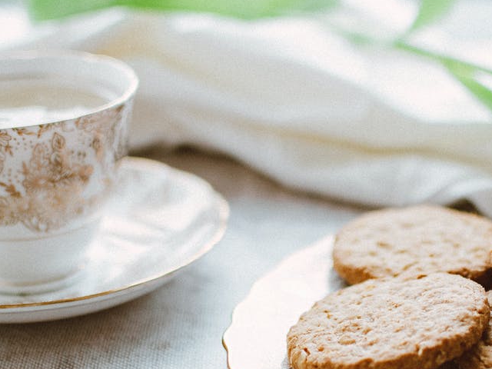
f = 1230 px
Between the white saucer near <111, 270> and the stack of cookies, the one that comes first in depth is the stack of cookies.
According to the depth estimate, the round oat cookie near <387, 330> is 15.4 inches from the camera.
